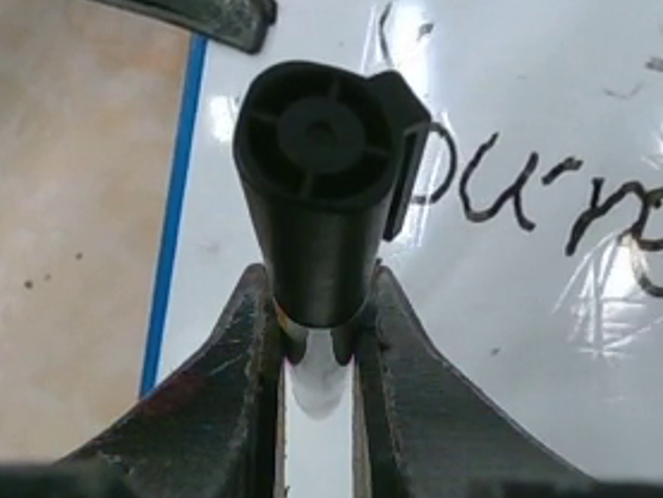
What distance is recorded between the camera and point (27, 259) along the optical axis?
406 millimetres

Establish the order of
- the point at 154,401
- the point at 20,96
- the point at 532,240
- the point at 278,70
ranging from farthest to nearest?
the point at 20,96
the point at 532,240
the point at 154,401
the point at 278,70

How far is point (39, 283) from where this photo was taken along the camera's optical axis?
1.306 feet

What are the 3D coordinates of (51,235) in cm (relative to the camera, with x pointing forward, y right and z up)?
(40.7, -12.0, 0.6)

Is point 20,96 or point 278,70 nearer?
point 278,70

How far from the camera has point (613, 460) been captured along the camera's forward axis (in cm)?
21.7

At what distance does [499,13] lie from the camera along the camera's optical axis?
0.709ft

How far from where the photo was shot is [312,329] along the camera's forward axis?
11.2cm

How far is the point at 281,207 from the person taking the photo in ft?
0.24

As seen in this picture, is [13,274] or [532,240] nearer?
[532,240]

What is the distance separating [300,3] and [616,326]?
11.5cm

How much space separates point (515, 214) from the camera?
8.75 inches

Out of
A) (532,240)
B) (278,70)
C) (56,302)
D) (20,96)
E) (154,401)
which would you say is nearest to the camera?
(278,70)

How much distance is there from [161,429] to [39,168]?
359mm

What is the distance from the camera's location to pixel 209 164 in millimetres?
270

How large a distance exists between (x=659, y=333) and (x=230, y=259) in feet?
0.40

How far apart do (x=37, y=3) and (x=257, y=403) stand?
0.42 meters

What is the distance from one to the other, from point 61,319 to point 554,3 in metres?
0.26

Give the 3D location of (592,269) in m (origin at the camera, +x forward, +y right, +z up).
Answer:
(0.214, 0.059, -0.004)

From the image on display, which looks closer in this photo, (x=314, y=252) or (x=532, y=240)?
(x=314, y=252)

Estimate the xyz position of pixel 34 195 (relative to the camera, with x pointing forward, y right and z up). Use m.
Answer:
(0.419, -0.132, 0.024)

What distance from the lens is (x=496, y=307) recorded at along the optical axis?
229mm

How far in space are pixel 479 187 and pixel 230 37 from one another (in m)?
0.08
